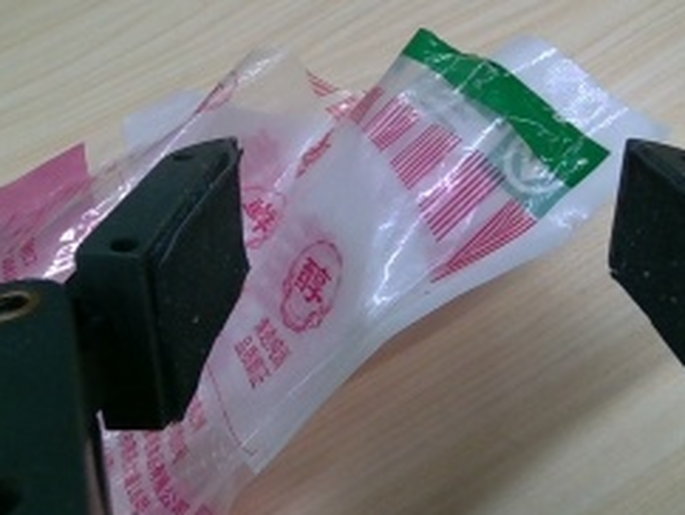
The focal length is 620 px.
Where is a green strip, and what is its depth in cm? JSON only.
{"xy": [479, 77], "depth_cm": 14.4}
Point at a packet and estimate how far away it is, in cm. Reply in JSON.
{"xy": [423, 179], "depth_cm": 13.3}
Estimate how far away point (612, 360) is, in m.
0.156
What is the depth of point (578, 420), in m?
0.149
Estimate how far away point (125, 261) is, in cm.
6.9
